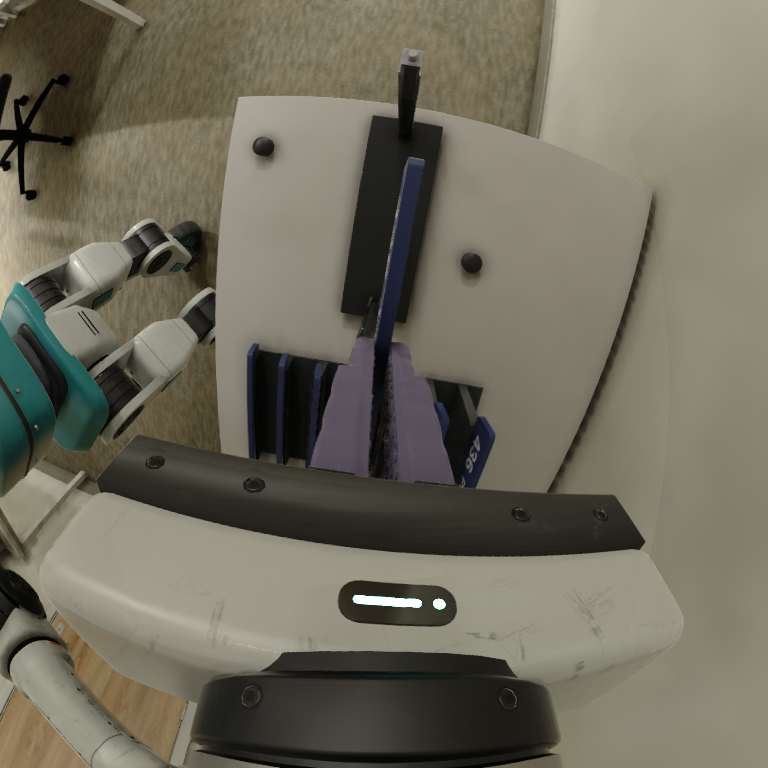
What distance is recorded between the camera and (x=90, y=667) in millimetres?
832

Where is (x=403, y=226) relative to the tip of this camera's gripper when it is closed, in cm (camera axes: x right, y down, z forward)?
(1.2, -6.2, -4.4)

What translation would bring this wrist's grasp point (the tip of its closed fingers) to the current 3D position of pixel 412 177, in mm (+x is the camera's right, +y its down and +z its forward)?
(16, -84, -54)

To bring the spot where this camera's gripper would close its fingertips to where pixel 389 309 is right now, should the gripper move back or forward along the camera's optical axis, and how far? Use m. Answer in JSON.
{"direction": "back", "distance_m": 0.025}

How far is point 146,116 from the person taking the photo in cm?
92.0

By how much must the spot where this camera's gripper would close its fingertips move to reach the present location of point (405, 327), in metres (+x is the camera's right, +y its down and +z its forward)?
(0.033, -0.065, 0.298)

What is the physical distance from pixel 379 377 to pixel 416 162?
0.114 metres

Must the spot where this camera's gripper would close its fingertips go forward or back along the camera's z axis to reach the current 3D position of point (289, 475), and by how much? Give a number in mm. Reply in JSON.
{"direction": "back", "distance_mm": 133}

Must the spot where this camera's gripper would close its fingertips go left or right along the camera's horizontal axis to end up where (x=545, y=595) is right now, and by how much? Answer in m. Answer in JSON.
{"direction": "right", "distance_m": 0.032}

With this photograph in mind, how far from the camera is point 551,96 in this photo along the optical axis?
77.1 cm

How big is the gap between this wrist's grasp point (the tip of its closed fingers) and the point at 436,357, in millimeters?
326

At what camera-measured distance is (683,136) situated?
31.1cm

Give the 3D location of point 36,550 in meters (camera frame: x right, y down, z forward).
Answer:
(-1.908, 0.914, 1.181)

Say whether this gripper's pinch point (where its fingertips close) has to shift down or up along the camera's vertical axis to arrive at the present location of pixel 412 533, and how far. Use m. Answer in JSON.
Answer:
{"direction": "down", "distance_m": 0.043}

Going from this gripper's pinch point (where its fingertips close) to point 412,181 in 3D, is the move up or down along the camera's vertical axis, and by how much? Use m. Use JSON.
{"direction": "up", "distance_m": 0.083}

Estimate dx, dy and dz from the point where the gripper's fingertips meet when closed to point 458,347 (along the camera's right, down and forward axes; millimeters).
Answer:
(110, -39, 307)

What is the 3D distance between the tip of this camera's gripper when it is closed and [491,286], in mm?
329

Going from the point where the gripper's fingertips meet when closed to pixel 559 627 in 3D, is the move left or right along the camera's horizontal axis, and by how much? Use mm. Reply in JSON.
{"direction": "right", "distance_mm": 33}
